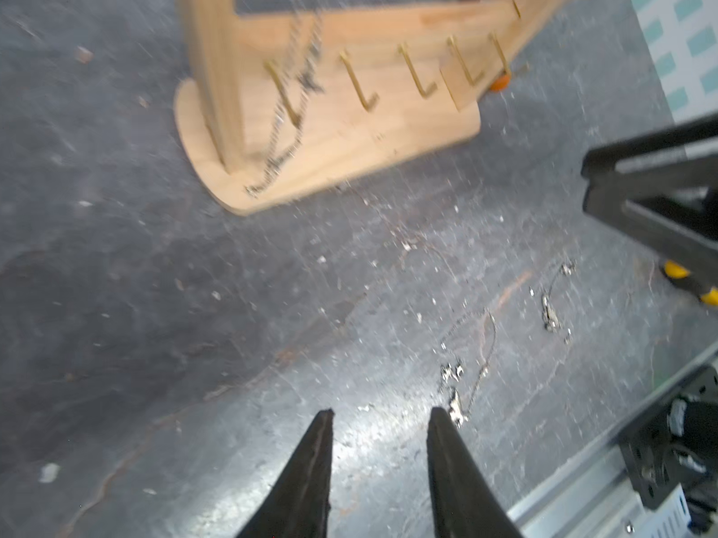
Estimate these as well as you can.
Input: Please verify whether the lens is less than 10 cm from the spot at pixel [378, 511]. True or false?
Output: false
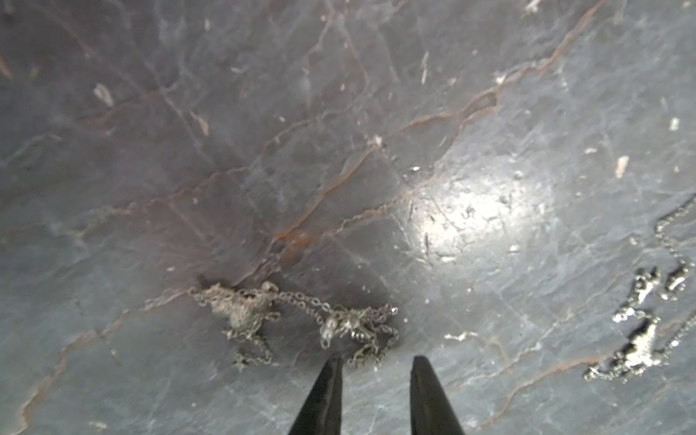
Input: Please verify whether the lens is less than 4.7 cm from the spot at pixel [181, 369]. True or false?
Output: false
